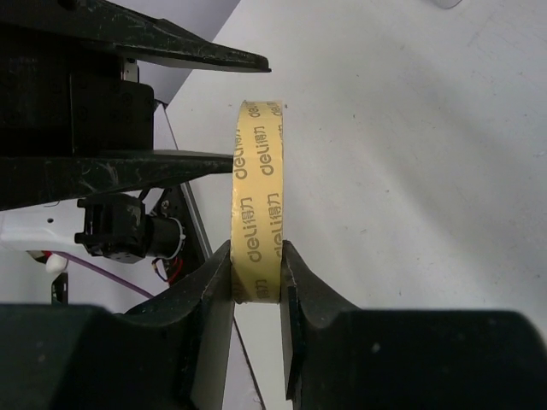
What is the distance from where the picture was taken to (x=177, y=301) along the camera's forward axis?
0.260ft

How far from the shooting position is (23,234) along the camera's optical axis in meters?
0.380

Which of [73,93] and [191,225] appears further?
[191,225]

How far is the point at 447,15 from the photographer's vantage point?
0.310 metres

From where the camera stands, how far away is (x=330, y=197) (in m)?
0.361

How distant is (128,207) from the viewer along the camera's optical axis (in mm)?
433

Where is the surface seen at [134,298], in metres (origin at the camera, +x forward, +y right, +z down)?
(0.606, -0.253, 0.161)

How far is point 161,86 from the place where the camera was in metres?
0.669

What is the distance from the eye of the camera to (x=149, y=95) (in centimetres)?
19.0

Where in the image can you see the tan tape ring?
[259, 188]

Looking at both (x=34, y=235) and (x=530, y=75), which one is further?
(x=34, y=235)

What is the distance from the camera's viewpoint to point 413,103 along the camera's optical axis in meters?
0.318

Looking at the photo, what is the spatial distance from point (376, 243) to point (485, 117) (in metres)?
0.140

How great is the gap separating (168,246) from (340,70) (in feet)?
1.092

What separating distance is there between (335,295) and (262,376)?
337 mm

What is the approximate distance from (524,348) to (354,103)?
36.1 cm

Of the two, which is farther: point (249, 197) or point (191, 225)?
point (191, 225)

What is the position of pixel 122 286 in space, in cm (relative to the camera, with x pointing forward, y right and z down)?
(64.5, -29.3, 14.8)
